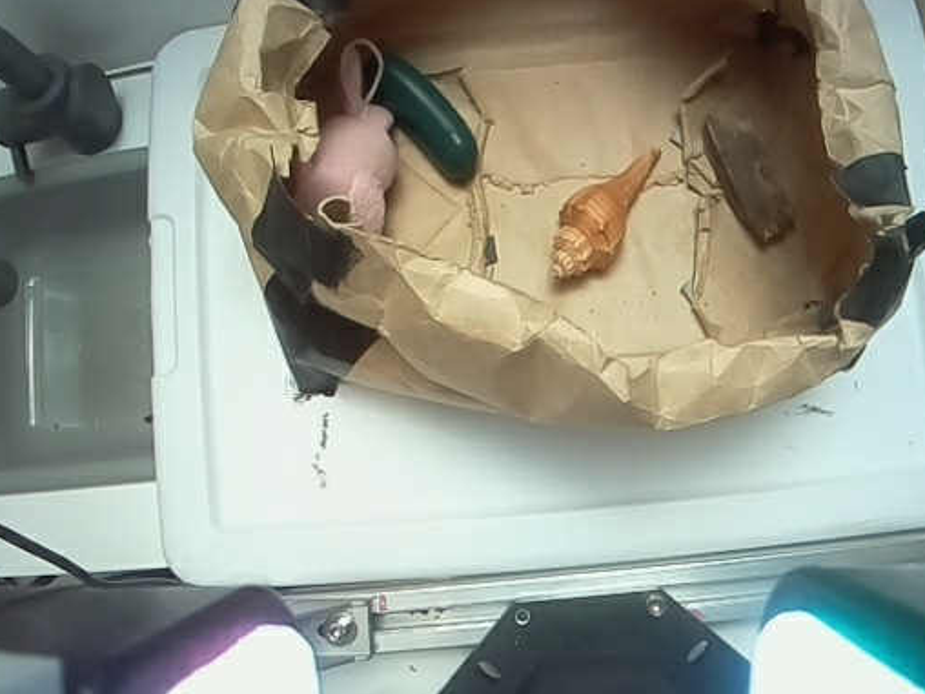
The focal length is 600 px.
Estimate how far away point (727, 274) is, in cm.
29.0
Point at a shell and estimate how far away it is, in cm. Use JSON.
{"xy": [603, 215], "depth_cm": 27.0}
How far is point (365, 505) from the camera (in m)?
0.288
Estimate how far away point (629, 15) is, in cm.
29.3
